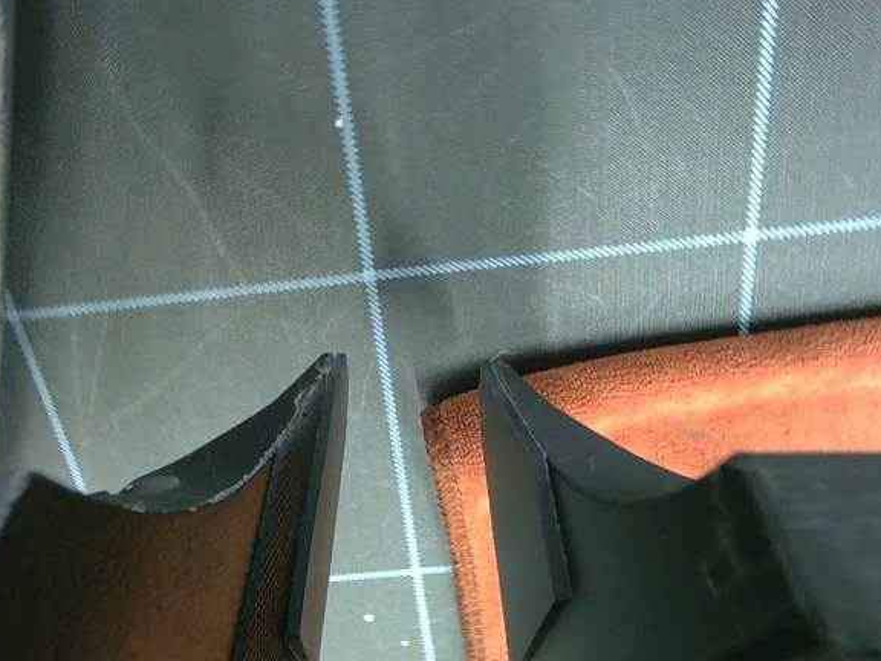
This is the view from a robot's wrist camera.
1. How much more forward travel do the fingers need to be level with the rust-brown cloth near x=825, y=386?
Roughly 0.007 meters.
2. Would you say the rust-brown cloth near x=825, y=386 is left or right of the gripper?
Right, as far as I can tell.
